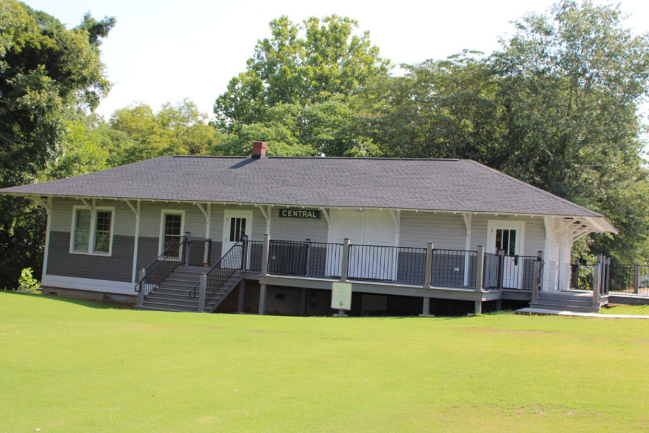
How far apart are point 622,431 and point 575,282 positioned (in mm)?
18503

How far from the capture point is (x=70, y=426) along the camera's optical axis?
21.7 ft

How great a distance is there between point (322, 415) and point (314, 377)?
5.54 ft

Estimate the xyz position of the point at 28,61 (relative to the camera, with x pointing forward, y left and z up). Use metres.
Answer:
(29.89, 14.11, 7.41)

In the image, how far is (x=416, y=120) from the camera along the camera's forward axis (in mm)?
36250

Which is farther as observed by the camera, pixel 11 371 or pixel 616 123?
pixel 616 123

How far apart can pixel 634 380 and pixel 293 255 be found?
12.3 m

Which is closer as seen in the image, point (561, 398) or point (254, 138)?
point (561, 398)

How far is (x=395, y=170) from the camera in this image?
22.6 m

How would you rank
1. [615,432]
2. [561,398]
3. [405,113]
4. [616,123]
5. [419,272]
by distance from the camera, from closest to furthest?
[615,432], [561,398], [419,272], [616,123], [405,113]

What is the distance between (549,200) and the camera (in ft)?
59.8

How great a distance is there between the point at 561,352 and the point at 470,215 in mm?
8932

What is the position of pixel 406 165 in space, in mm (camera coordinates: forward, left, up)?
(23203, -3040, 1878)

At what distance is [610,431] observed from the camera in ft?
21.0

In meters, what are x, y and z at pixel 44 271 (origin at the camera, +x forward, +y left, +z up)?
(23.92, 10.69, -2.11)

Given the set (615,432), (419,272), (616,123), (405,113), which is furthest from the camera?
(405,113)

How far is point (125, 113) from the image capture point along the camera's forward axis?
250ft

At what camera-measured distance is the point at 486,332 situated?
12.9 meters

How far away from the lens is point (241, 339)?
11.8m

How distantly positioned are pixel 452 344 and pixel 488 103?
1020 inches

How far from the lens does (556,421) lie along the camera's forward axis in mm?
6758

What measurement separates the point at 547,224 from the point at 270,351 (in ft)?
35.8

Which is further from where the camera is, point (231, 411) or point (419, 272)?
point (419, 272)
